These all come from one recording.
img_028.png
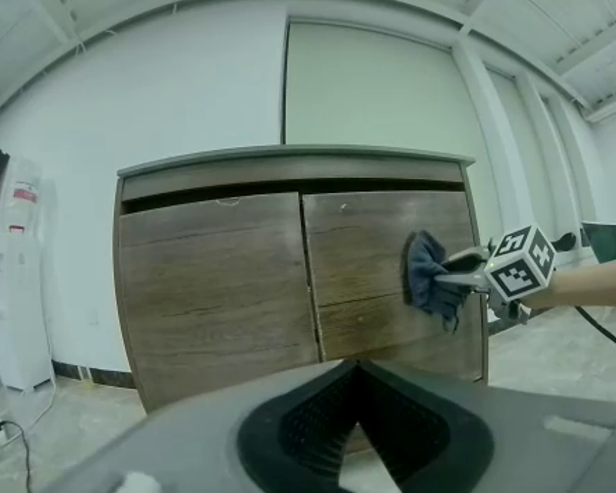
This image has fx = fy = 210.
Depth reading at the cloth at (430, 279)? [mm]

Around 335 mm

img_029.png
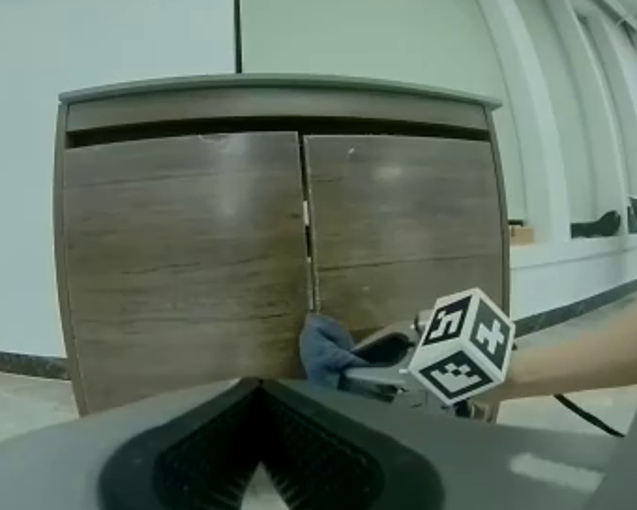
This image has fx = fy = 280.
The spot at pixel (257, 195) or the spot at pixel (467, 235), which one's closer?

The spot at pixel (257, 195)

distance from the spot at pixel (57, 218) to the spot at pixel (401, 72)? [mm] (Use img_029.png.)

Around 1470 mm

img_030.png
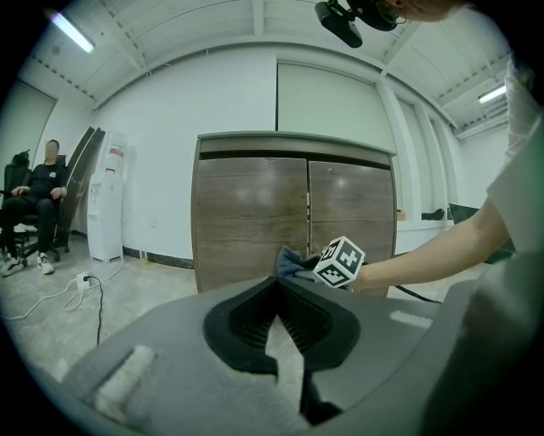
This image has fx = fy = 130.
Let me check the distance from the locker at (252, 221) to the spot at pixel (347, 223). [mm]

Around 309 mm

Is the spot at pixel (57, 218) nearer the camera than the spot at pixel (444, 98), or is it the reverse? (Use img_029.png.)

The spot at pixel (57, 218)

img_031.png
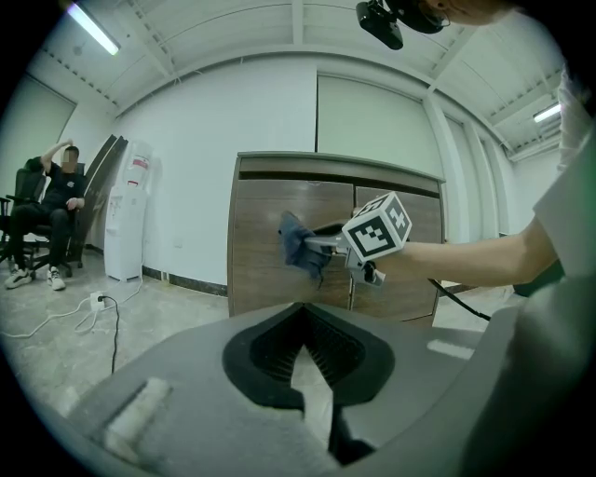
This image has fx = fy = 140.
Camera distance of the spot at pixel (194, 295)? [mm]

Around 831 mm

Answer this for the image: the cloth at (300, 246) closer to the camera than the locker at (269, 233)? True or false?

True

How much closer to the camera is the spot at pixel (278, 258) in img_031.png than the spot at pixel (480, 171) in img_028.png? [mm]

742 mm

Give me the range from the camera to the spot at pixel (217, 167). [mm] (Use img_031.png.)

Around 939 mm

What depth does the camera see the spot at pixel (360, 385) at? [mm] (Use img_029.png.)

Around 349 mm

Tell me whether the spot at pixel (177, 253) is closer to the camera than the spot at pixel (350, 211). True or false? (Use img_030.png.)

False

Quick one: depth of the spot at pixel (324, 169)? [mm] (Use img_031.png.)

Around 395 mm

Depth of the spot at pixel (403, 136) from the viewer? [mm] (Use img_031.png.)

Around 1089 mm

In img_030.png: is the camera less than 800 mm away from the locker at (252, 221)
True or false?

True

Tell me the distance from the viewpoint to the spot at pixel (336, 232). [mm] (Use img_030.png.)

Around 387 mm

